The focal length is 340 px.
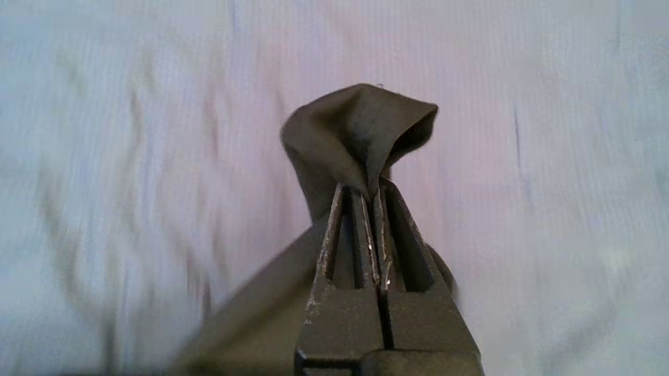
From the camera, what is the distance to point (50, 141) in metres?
0.292

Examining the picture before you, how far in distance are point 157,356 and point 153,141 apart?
0.180 m

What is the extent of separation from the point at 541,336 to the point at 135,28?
0.453 meters

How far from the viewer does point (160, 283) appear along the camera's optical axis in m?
0.275

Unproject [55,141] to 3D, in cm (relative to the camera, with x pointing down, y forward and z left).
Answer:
(-4.1, 29.2, 24.5)

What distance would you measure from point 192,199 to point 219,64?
0.425 feet

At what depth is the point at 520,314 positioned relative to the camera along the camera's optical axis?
0.921 feet

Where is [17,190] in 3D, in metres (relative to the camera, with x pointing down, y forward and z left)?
(0.002, 0.283, 0.270)

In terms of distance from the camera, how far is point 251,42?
32.2 cm

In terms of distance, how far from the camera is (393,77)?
0.327 metres

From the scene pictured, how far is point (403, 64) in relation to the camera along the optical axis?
0.330 metres

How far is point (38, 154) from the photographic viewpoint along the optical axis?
289 mm

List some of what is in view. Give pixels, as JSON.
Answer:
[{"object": "garment", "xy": [360, 131]}]

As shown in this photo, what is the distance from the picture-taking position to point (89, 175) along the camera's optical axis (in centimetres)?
28.8

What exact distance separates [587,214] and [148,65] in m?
0.425
